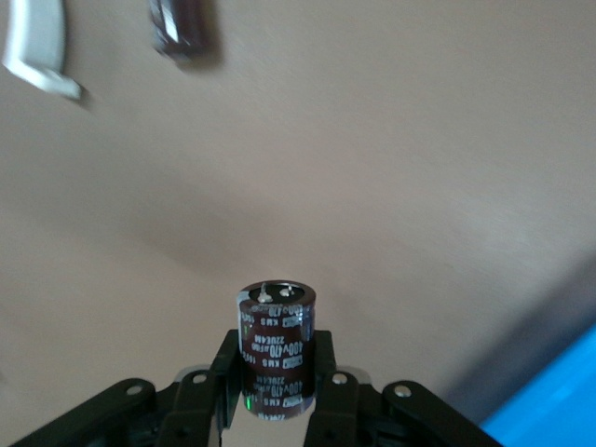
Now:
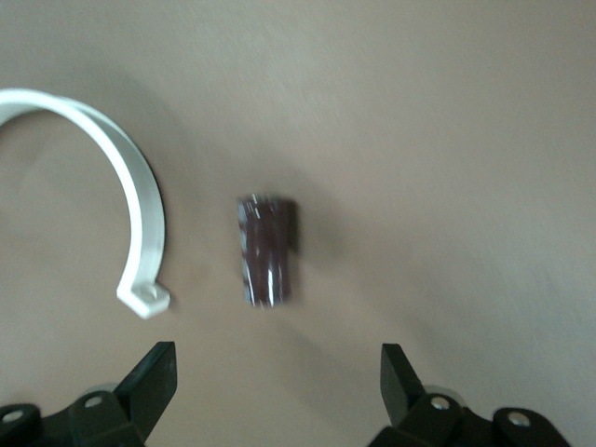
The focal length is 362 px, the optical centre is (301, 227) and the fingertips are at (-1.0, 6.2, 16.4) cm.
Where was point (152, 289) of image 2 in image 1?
[53, 73]
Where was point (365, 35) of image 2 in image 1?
out of view
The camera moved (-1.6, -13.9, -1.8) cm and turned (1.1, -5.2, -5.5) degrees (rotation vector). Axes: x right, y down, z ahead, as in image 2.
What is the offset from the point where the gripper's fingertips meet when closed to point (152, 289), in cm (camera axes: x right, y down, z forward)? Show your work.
In image 1: (53, 73)
Lens distortion: small
Without the rotation = (53, 73) rotated by (-1.1, 5.2, 5.5) degrees = (115, 69)
Shift in y = 69 - 289 = -220 px
Pixels from centre = 69 - 227 = -158 px
Depth = (focal length * move down - pixels from centre * move ahead) / shift = (362 * (-13.9) - (-158) * (-1.8)) / (-220) = (-5031.8 - 284.4) / (-220) = -5316.2 / (-220) = 24.2 cm
Right of the camera = (x - centre x) * depth / focal length = (152 - 301) * 24.2 / 362 = -10.0 cm
Down from the camera = (y - centre y) * depth / focal length = (289 - 227) * 24.2 / 362 = 4.1 cm
Offset = (right, down, depth) - fingertips = (-10.0, 4.1, 24.2) - (-1.0, 6.2, 16.4) = (-9.0, -2.1, 7.8) cm
Is that point where the fingertips would close? no
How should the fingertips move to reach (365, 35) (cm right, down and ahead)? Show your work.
In image 1: out of view, so can't triangulate
Depth: about 19.8 cm
Right of the camera = (x - centre x) * depth / focal length = (365 - 301) * 19.8 / 362 = 3.5 cm
Down from the camera = (y - centre y) * depth / focal length = (35 - 227) * 19.8 / 362 = -10.5 cm
Offset = (right, down, depth) - fingertips = (3.5, -10.5, 19.8) - (-1.0, 6.2, 16.4) = (4.5, -16.7, 3.4) cm
Is that point where the fingertips would close? no
